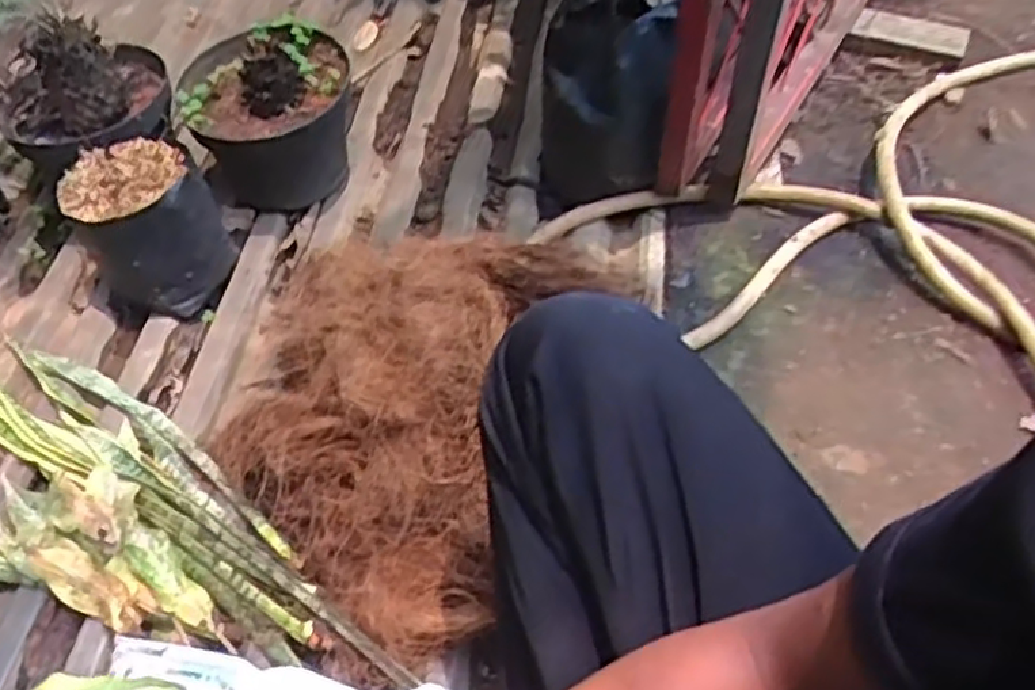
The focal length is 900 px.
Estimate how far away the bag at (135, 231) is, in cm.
106.1
